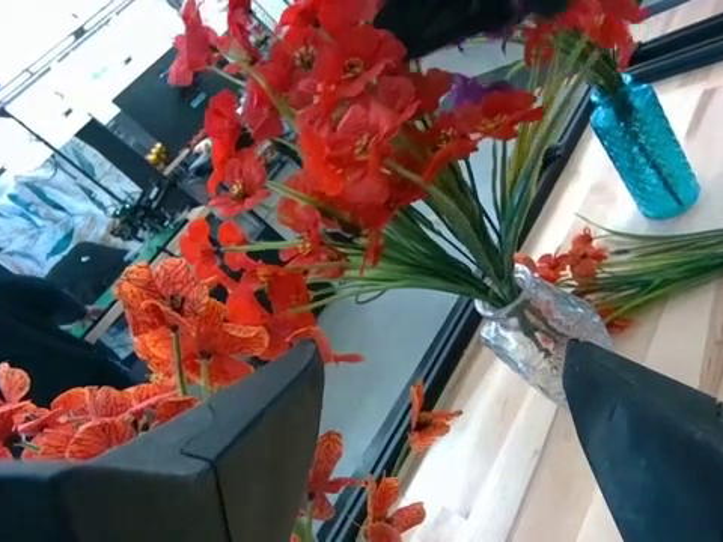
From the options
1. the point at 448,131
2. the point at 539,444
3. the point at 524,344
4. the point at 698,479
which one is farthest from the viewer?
the point at 539,444

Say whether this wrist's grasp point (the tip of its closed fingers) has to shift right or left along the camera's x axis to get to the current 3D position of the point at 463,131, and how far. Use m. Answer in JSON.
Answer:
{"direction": "right", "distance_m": 0.024}

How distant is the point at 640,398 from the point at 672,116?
560 millimetres

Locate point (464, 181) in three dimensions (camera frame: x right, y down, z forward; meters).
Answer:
(0.055, -0.047, 0.253)

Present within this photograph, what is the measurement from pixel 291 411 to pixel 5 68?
488.9cm

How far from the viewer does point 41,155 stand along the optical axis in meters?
4.13

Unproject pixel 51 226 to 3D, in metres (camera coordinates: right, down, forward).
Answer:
(-2.547, -0.366, 4.237)

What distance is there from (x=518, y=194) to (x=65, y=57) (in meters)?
4.75

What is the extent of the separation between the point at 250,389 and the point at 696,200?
46.6 centimetres

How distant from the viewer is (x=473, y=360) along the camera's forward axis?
0.48 metres

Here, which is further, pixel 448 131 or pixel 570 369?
pixel 448 131

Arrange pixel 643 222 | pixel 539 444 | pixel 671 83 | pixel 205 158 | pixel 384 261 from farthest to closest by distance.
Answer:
pixel 205 158 → pixel 671 83 → pixel 643 222 → pixel 539 444 → pixel 384 261

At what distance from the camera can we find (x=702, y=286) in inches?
13.93

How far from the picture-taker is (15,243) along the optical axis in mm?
4153

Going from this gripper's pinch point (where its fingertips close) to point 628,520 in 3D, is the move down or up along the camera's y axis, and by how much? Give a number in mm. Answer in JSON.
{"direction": "down", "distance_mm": 22}

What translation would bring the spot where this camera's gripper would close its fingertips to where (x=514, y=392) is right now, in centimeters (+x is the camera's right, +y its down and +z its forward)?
(11.6, 8.7, 31.1)

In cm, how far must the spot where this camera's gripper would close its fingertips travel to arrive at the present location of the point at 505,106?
14.2

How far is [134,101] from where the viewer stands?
9.337 ft

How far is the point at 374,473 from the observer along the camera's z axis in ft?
1.50

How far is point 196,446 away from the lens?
62 mm

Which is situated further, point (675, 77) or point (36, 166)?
point (36, 166)

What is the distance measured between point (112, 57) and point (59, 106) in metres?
0.57

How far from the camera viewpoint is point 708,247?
1.207ft

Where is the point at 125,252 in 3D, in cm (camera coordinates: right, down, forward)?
(-186.3, -14.8, 403.8)

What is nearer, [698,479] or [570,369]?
[698,479]

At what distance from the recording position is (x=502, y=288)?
30.6 centimetres

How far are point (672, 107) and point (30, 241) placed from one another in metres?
4.76
